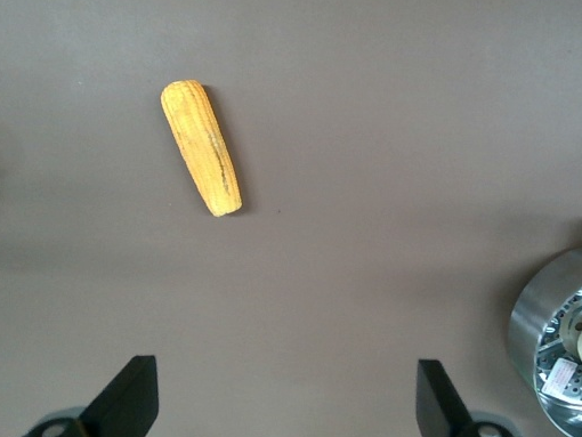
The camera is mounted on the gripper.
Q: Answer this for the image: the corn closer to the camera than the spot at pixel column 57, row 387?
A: yes
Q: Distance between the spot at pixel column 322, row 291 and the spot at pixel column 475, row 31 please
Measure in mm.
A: 352 millimetres
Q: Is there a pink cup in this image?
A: no
